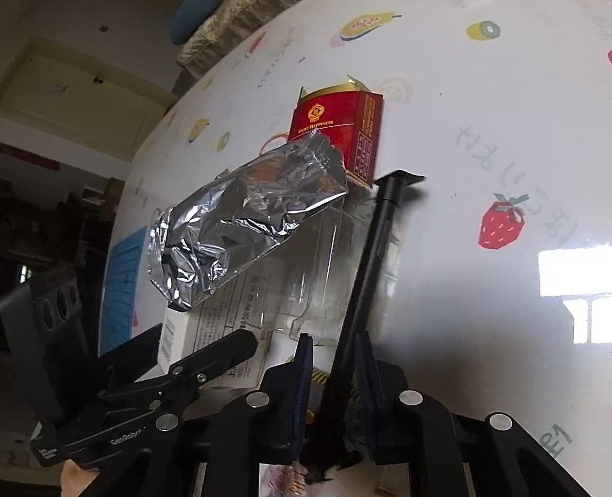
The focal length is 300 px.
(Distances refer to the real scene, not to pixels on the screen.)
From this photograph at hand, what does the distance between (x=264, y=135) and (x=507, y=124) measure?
0.210 meters

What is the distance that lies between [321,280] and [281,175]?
6.1 centimetres

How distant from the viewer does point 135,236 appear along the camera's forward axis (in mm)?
501

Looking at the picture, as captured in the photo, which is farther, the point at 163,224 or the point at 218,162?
the point at 218,162

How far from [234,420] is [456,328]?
0.335ft

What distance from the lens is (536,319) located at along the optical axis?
94 millimetres

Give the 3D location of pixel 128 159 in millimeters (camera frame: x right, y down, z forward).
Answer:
(-1722, -878, 2411)

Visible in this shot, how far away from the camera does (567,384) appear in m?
0.076

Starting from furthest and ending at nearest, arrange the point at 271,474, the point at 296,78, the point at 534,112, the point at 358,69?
the point at 296,78 → the point at 358,69 → the point at 271,474 → the point at 534,112

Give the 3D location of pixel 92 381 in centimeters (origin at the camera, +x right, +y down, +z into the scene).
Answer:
(-14.7, 8.4, 14.7)

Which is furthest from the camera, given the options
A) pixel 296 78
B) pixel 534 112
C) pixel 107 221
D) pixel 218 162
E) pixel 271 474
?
pixel 107 221

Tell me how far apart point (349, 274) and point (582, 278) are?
120 millimetres

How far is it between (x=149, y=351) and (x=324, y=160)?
19.2 cm

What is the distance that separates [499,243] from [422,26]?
0.187 meters

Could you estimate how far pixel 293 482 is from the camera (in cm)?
15.2

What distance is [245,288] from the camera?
0.152 meters

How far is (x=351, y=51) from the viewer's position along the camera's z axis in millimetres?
219

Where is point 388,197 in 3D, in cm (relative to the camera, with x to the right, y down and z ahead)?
(4.0, -2.5, 14.0)

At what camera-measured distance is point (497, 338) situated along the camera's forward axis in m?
0.104

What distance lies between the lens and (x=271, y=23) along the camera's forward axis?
371mm

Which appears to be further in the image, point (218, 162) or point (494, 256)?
point (218, 162)

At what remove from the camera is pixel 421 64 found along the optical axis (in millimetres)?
166

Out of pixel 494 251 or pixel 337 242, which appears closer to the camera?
pixel 494 251
